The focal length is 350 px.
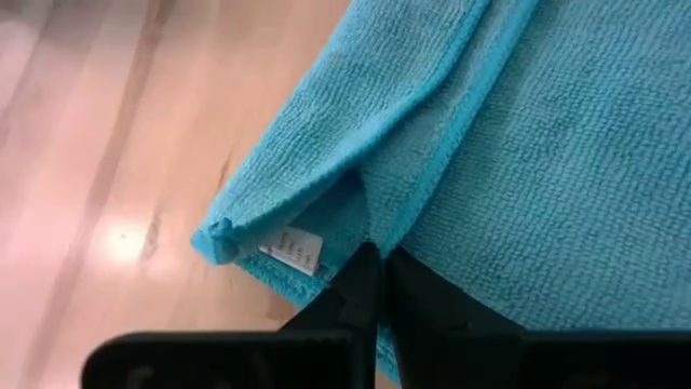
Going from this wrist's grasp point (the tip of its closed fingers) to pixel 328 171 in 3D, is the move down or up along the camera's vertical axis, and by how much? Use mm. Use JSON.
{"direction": "up", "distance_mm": 27}

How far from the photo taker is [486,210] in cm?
9.8

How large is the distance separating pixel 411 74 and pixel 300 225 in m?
0.06

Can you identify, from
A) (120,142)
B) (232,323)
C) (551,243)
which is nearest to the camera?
(551,243)

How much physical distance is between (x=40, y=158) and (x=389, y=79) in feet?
0.61

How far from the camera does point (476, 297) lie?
0.306 ft

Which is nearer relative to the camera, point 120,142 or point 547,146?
point 547,146

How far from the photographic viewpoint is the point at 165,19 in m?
0.18

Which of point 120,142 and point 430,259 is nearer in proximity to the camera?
point 430,259

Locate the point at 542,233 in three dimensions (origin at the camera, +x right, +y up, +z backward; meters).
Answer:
(0.052, -0.009, -0.092)

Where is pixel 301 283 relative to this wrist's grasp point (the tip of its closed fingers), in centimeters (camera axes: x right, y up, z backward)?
(-2.5, -0.8, -0.1)

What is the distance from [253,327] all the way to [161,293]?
0.04 metres

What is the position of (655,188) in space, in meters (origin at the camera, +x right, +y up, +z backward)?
(0.079, 0.003, -0.089)

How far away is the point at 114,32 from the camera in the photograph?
0.632 feet

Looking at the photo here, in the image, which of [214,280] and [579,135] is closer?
[579,135]

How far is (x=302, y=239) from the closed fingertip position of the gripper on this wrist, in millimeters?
26

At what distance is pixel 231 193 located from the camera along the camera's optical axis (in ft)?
0.37

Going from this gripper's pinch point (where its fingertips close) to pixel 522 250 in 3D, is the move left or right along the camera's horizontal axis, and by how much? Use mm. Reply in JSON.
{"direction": "right", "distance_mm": 36}

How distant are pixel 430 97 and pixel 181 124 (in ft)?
0.36

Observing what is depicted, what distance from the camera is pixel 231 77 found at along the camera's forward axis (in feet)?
0.50

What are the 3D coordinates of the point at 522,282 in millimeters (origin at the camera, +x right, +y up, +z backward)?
(45, -22, -91)

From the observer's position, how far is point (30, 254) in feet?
0.53

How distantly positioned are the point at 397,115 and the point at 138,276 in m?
0.12

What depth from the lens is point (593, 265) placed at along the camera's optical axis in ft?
0.29

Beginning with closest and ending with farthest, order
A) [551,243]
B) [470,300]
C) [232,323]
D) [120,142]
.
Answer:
[470,300], [551,243], [232,323], [120,142]

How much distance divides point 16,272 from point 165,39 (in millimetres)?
131

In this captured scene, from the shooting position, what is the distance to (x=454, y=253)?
3.84 inches
